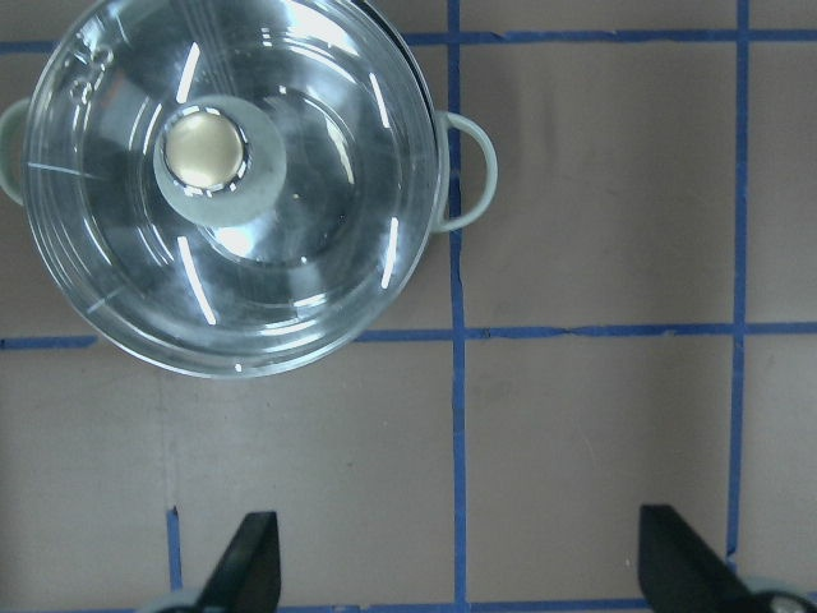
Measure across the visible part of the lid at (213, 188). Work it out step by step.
Actual span ~ 24.5 cm
Edges: (24, 188), (441, 188)
Apparent span = 441 - 24 = 417 px
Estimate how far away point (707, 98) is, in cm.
48.1
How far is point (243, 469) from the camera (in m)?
0.502
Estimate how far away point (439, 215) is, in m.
0.370
